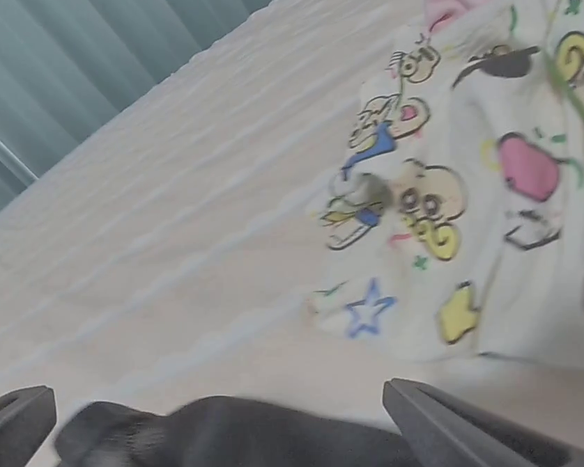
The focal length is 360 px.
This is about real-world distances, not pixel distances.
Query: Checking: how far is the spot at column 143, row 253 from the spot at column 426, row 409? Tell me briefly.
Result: Roughly 10.8 in in a straight line.
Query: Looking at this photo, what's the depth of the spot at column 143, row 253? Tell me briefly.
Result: 11.9 in from the camera.
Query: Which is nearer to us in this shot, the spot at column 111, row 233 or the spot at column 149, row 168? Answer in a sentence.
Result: It looks like the spot at column 111, row 233 is nearer.
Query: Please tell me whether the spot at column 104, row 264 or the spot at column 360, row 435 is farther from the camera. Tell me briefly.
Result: The spot at column 104, row 264, I'd say.
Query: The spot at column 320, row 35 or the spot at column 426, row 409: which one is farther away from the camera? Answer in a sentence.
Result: The more distant is the spot at column 320, row 35.
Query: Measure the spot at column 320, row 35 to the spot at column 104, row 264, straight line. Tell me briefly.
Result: 16.1 in
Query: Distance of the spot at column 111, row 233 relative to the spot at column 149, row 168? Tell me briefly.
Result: Best guess: 4.6 in.
